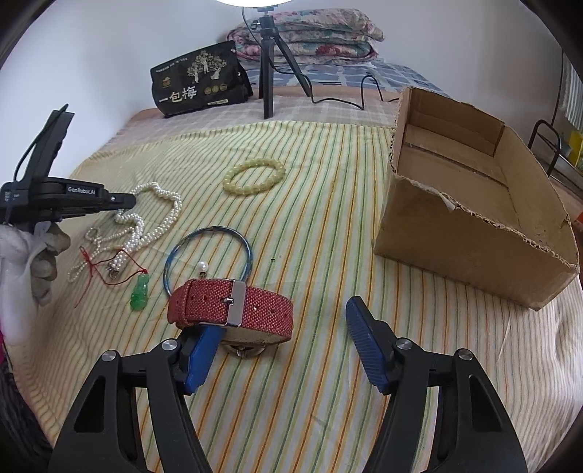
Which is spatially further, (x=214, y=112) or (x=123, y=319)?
(x=214, y=112)

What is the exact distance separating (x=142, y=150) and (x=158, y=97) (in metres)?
0.207

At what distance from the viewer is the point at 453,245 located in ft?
0.324

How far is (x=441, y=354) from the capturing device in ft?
0.207

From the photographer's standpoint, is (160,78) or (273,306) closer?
(273,306)

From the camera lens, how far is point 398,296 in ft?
0.406

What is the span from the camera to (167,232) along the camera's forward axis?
0.589ft

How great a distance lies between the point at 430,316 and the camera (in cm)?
11.2

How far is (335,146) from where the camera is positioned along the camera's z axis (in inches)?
9.15

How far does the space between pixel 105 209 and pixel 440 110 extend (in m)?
0.445

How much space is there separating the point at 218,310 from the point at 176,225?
0.437 ft

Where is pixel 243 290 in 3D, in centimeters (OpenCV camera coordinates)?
(-1.7, 1.9, 8.7)

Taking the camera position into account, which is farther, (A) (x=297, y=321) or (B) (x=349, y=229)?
(B) (x=349, y=229)

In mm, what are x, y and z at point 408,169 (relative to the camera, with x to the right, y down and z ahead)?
(120, -71, 191)

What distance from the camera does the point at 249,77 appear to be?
0.707 m

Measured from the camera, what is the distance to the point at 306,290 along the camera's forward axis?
0.134 m

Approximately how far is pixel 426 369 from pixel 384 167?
196mm
